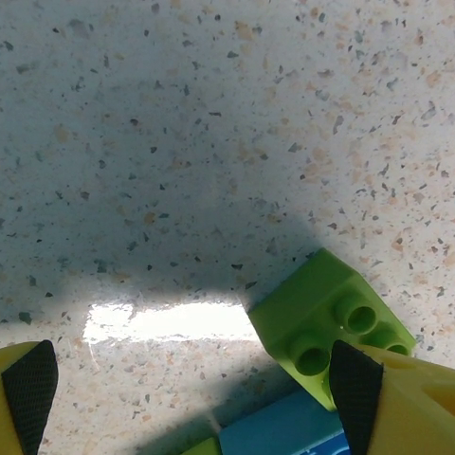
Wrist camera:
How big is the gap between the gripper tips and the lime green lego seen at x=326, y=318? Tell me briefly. About 1.4 inches straight-line.
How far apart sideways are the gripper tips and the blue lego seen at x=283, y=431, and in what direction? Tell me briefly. Looks like 1.1 inches right.
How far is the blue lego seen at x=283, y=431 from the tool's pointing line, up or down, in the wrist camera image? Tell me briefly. Estimate: 1.3 inches down.
